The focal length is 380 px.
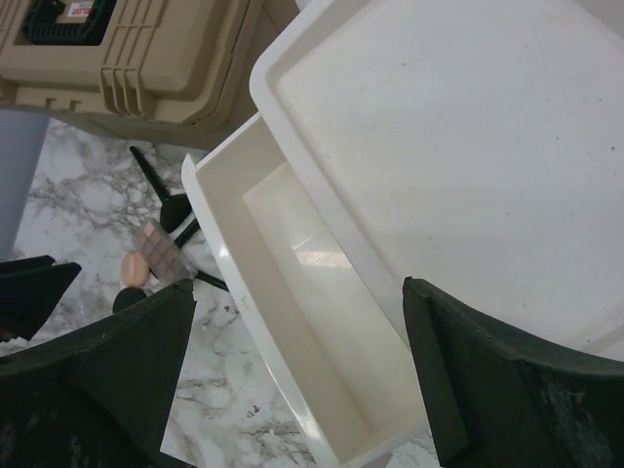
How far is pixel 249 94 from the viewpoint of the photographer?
0.437m

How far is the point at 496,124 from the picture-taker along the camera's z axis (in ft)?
0.687

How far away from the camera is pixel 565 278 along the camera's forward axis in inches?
7.24

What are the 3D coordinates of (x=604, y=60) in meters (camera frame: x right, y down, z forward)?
(0.150, -0.091, 0.195)

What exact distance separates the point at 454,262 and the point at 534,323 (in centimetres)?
4.7

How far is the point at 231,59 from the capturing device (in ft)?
1.265

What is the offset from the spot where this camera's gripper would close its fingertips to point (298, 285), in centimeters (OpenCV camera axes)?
(-0.8, 2.1, 17.0)

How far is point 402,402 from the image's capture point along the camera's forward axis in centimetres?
27.0

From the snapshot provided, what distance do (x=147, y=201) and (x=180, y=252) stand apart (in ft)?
0.420

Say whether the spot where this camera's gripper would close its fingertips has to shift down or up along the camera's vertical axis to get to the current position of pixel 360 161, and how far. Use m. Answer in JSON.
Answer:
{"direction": "up", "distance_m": 0.066}

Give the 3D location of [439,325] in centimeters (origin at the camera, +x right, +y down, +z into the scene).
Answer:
(3.5, 2.5, 10.7)

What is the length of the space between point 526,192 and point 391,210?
2.79 inches

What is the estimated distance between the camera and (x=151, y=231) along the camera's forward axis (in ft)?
1.932

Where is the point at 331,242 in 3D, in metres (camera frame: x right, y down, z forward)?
(0.014, 0.005, 0.316)

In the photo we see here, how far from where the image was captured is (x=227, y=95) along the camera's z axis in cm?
38.8

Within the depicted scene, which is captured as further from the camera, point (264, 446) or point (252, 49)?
point (264, 446)

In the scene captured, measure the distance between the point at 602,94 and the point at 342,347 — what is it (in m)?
0.226

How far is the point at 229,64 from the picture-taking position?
38.5 cm

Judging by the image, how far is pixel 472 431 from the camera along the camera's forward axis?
0.283ft

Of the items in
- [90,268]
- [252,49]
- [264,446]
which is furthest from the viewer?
[90,268]

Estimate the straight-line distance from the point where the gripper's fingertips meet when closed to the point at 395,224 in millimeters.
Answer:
92

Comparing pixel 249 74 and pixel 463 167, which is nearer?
pixel 463 167

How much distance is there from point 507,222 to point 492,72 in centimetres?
8.8

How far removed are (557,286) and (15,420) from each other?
20.7 centimetres

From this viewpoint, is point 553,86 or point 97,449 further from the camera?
point 553,86

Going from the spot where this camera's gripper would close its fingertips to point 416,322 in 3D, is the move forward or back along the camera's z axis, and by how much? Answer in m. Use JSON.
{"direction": "back", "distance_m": 0.018}

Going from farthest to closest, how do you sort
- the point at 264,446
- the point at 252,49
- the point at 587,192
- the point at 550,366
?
the point at 264,446, the point at 252,49, the point at 587,192, the point at 550,366
